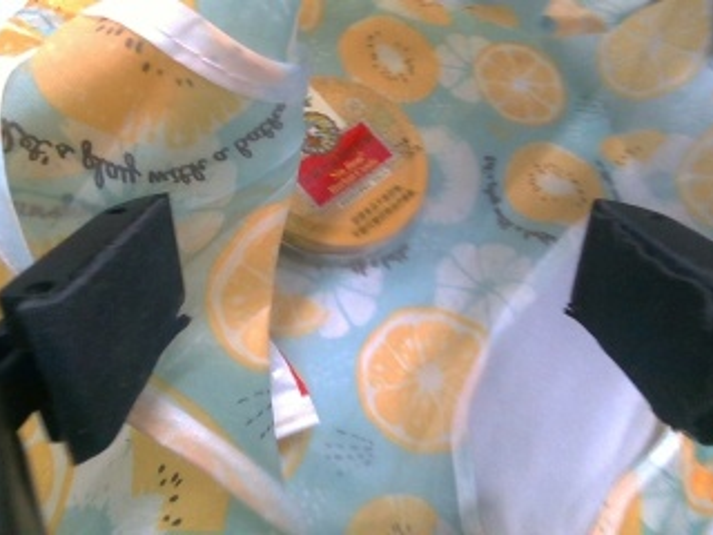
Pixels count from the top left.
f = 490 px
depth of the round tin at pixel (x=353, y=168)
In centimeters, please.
approx. 17.4 centimeters
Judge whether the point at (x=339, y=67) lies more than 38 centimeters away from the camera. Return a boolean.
false
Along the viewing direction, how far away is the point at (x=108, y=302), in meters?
approx. 0.070 meters
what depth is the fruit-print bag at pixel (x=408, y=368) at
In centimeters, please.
approx. 17.7 centimeters
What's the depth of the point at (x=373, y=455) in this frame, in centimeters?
approx. 16.3 centimeters
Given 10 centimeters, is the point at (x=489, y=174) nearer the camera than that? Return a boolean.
false
